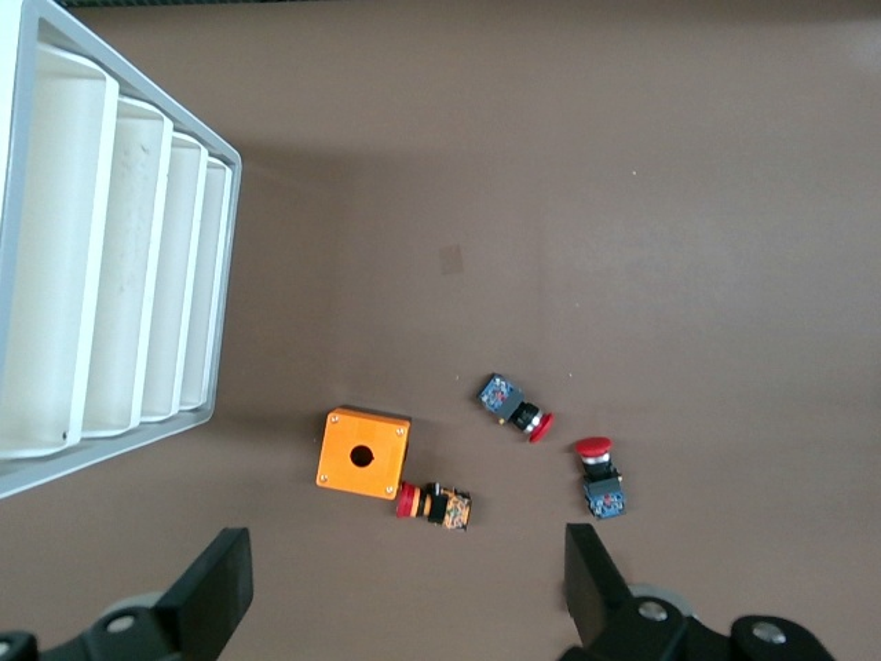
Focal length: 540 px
<question>Across the image, toward the red-capped button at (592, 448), which way does the orange box at (365, 444) need to go? Left or right?</question>
<answer>right</answer>
<question>Is the width of the orange box at (365, 444) shorter than 20 cm?</question>
<answer>yes</answer>
